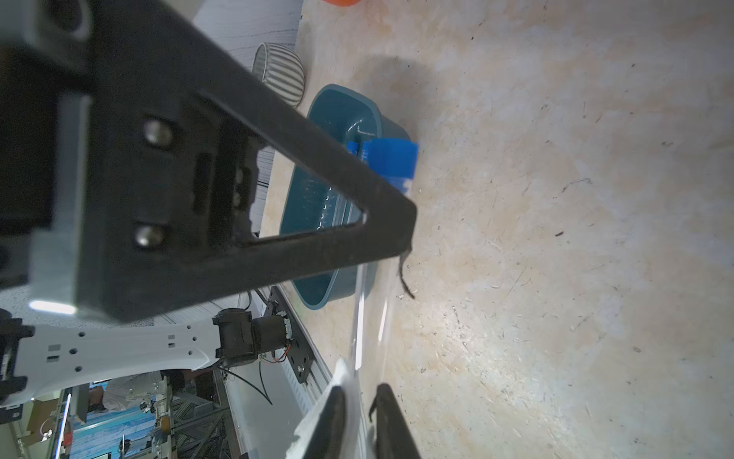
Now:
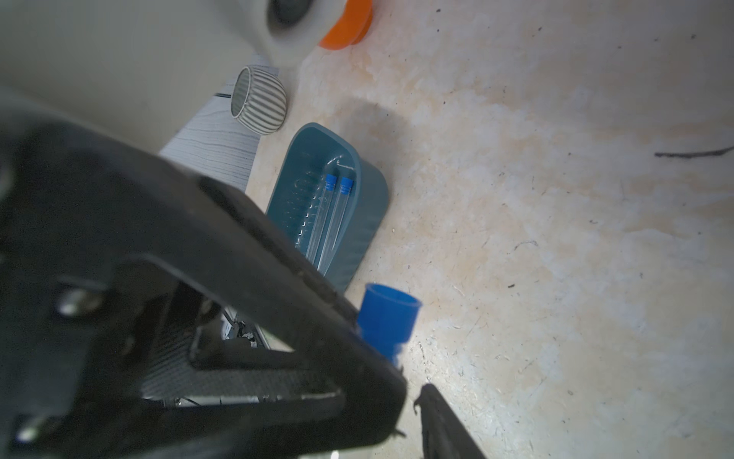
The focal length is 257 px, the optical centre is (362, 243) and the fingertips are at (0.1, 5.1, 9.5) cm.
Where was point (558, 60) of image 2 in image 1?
out of view
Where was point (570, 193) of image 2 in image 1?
[634, 113]
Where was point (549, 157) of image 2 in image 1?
[605, 74]
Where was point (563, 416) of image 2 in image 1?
[628, 376]
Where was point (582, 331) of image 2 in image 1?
[652, 277]
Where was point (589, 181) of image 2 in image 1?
[661, 94]
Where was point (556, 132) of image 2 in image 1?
[614, 43]
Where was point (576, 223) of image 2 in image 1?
[643, 149]
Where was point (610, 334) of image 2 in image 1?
[692, 277]
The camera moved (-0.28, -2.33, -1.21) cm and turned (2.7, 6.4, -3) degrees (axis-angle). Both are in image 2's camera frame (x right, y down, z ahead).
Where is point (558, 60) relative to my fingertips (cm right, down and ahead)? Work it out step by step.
Match in image 1: out of view, so can't triangulate
Depth ~ 20.1 cm
Right of the camera ~ 15.3 cm
Down from the camera ~ -13.4 cm
Offset = (right, down, depth) - fingertips = (15.3, -13.4, 20.1) - (0.1, 5.1, 9.5) = (15.2, -18.5, 10.6) cm
Would the fingertips close on that exact spot? no
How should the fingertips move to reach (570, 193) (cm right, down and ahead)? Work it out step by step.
Match in image 1: (634, 113)
Lens distortion: small, but non-square pixels can throw off triangulation
Depth ~ 19.1 cm
Right of the camera ~ 15.5 cm
Down from the camera ~ -3.5 cm
Offset = (right, down, depth) - fingertips = (15.5, -3.5, 19.1) - (0.1, 5.1, 9.5) = (15.4, -8.6, 9.6) cm
Would the fingertips close on that exact spot? no
